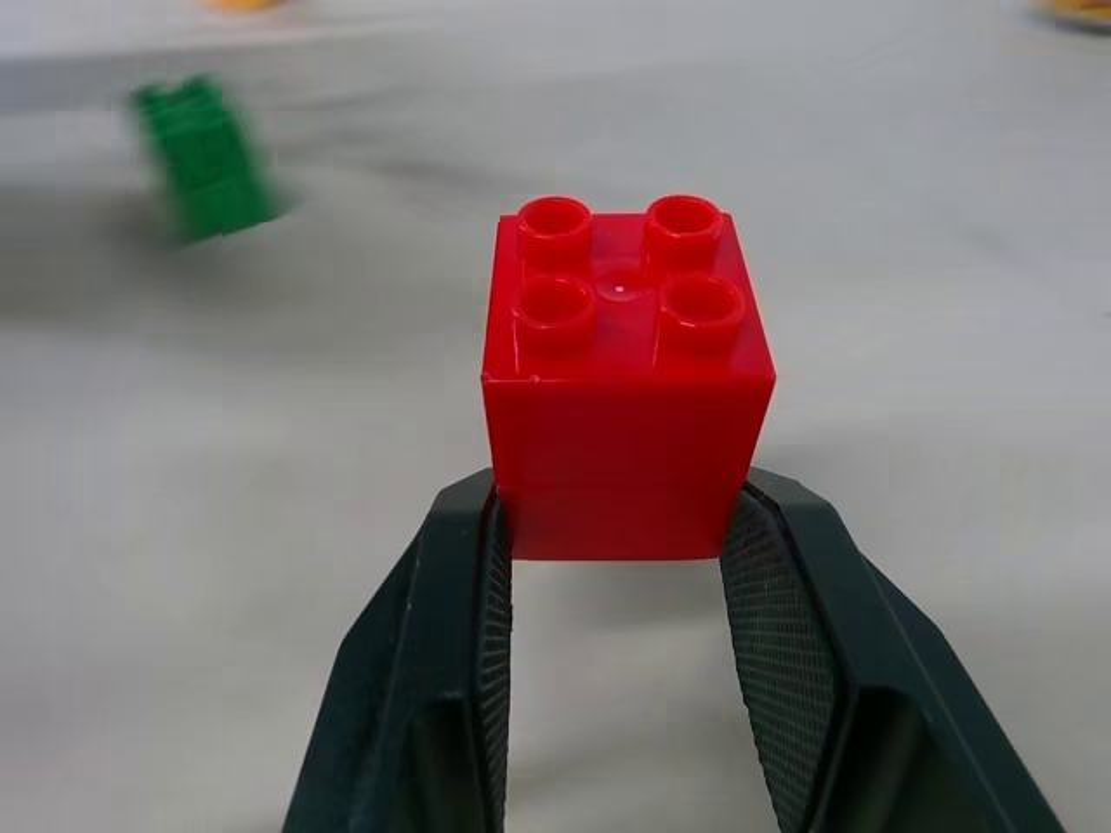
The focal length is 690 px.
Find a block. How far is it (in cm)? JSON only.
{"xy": [631, 373], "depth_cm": 7.3}
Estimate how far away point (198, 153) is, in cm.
22.2
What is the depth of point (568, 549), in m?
0.093
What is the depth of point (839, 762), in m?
0.061
